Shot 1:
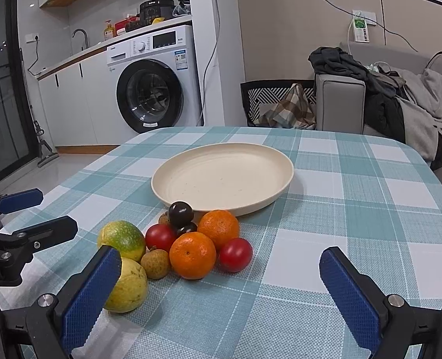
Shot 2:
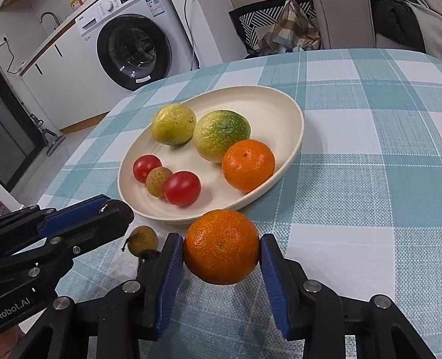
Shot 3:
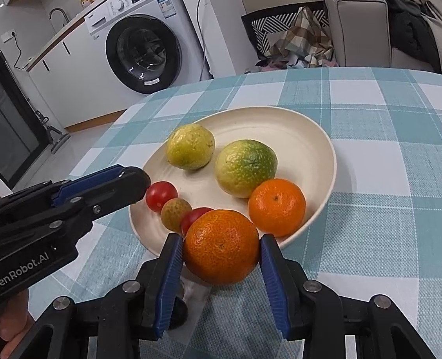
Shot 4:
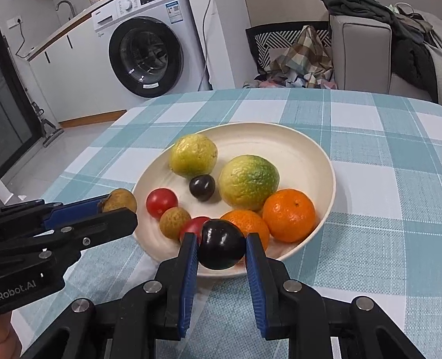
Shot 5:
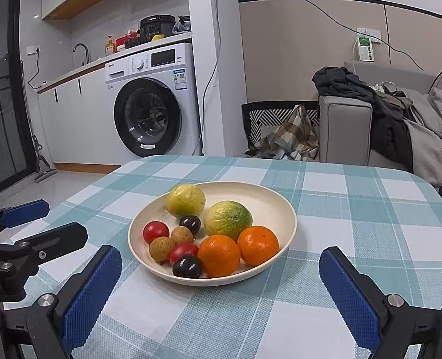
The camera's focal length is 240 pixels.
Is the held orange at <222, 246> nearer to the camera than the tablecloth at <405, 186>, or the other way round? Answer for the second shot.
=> the held orange
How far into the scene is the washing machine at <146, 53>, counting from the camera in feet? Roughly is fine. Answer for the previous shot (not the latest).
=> 4 feet
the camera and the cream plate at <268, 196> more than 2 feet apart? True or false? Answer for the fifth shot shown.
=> false
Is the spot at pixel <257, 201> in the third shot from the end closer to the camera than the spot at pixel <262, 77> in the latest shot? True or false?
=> true
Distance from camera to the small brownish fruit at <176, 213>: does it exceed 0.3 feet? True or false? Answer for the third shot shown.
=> true
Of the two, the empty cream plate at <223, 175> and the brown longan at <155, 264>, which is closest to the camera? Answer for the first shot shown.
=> the brown longan
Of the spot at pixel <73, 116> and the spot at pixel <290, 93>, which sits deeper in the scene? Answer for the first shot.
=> the spot at pixel <73, 116>
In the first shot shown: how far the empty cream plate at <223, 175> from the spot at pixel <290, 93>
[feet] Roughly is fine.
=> 4 feet
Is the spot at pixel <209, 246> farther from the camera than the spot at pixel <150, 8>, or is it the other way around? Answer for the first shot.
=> the spot at pixel <150, 8>
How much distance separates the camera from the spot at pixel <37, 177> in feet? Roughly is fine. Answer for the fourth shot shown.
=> 5 feet
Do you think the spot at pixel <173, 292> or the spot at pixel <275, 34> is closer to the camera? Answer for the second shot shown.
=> the spot at pixel <173, 292>
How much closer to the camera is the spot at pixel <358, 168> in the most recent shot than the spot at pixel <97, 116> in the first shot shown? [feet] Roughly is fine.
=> 4 feet
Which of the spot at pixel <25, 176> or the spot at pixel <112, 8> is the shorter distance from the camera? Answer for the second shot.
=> the spot at pixel <112, 8>
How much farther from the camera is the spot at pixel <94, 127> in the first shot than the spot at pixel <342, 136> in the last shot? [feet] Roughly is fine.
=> 3 feet
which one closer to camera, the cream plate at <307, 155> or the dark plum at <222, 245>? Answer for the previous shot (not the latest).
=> the dark plum
